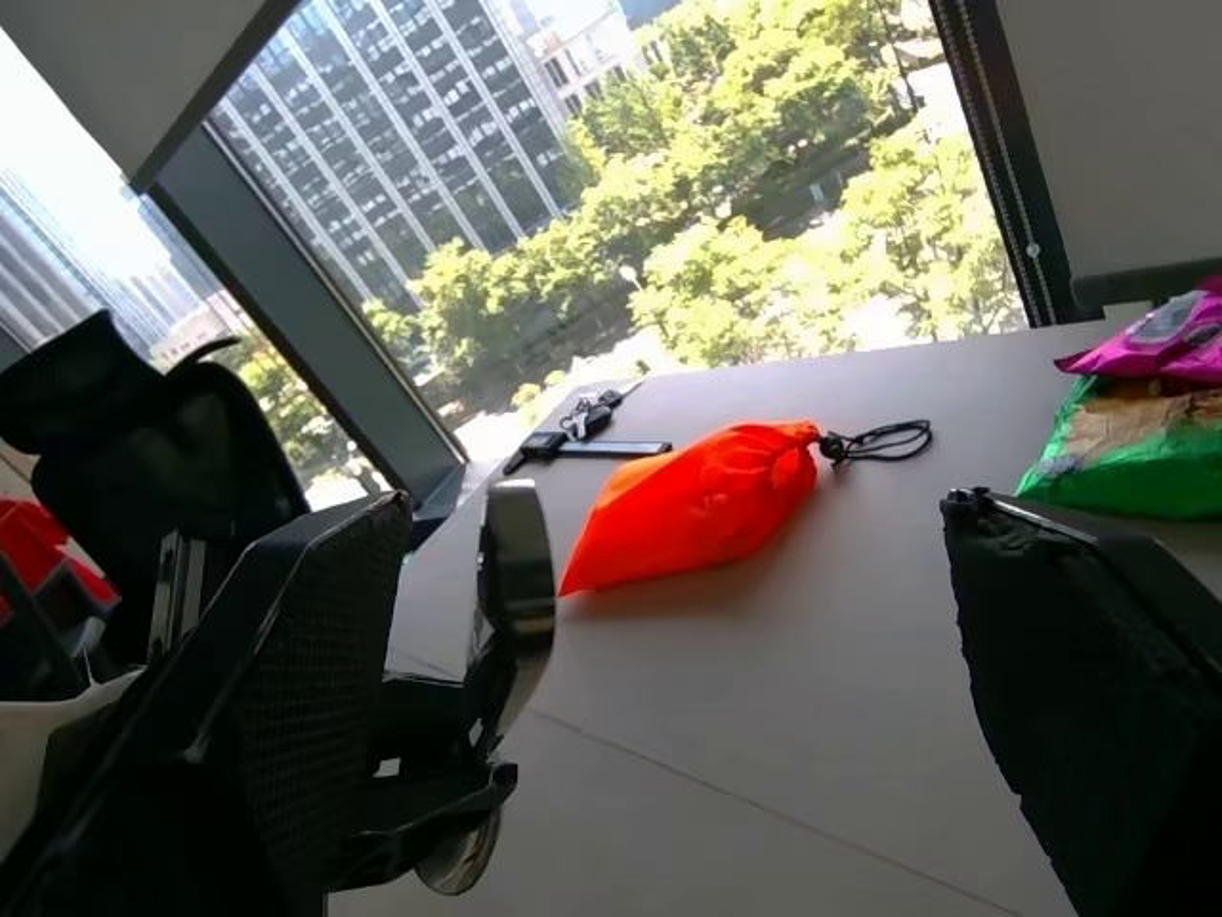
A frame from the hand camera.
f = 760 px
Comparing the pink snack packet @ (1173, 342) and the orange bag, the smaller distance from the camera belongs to the pink snack packet.
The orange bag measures 81 mm across.
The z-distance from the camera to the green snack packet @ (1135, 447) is 361 mm.
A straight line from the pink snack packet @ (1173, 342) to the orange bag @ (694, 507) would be 275 mm long.
